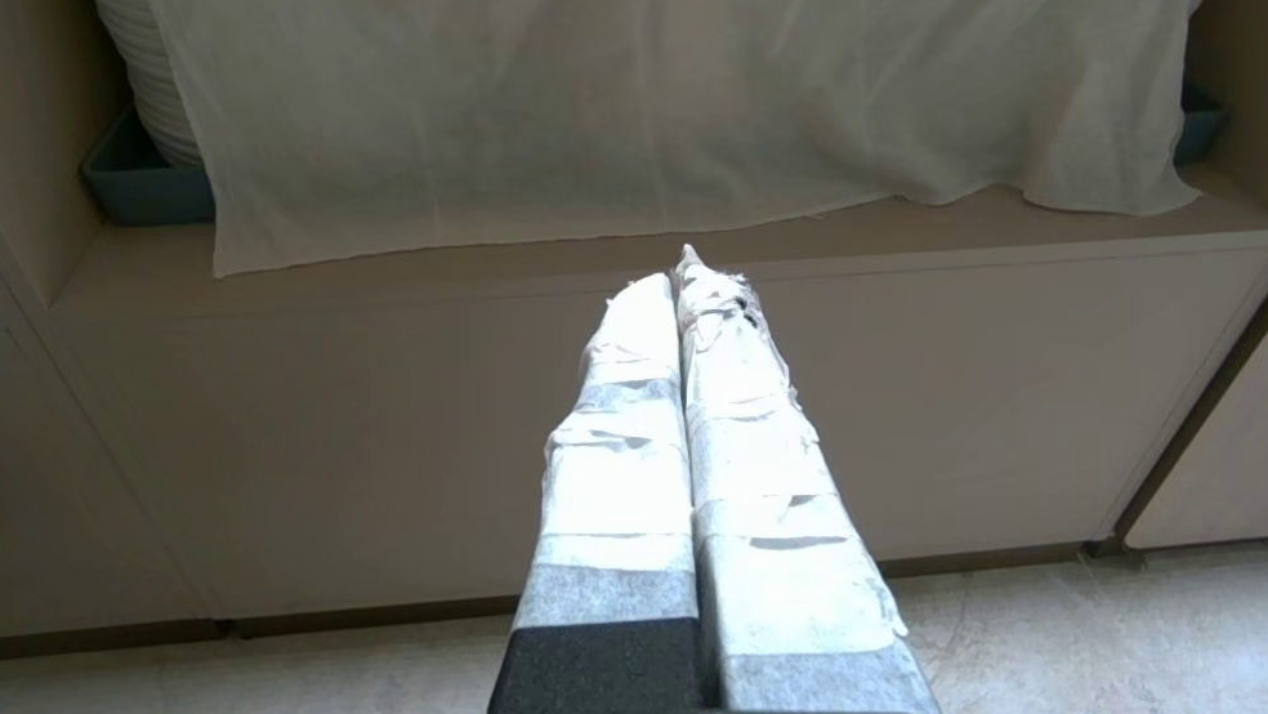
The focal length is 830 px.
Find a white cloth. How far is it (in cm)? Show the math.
Pixel: (504, 57)
Edges: (175, 73), (1181, 73)
Size in pixels = 1181 - 175 = 1006 px
True size ≈ 64.5 cm
Depth = focal length × true size / size in pixels = 830 × 64.5 / 1006 = 53.2 cm
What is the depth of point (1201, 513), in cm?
75.5
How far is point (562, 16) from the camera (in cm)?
51.1
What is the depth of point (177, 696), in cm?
75.3
